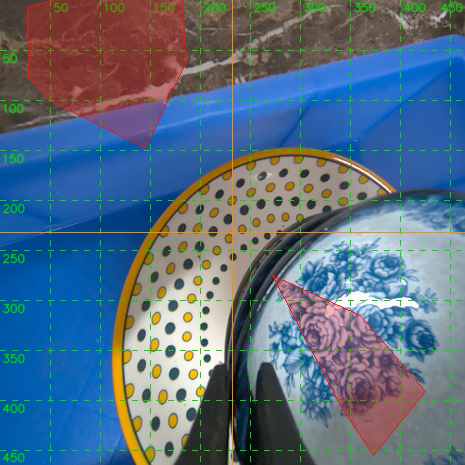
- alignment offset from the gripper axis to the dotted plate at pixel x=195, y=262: 2.7 cm to the left; 0.1 cm up.
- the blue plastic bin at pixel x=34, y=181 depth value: 10.8 cm.
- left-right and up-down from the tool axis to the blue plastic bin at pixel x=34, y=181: 8.4 cm to the left; 5.7 cm up.
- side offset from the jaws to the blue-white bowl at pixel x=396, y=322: 7.4 cm to the right.
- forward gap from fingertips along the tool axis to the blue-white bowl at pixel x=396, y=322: 2.9 cm.
